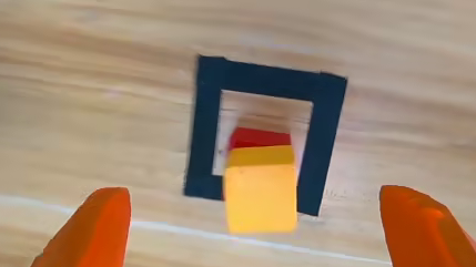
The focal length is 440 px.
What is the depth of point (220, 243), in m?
0.34
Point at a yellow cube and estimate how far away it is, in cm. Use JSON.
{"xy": [262, 174], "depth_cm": 23.1}
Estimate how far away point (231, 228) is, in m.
0.24
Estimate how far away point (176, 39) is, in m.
0.29
